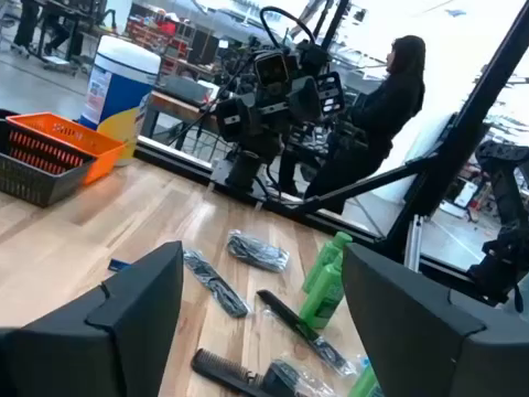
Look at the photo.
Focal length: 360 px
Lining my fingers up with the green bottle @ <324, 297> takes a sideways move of 3.9 inches right.
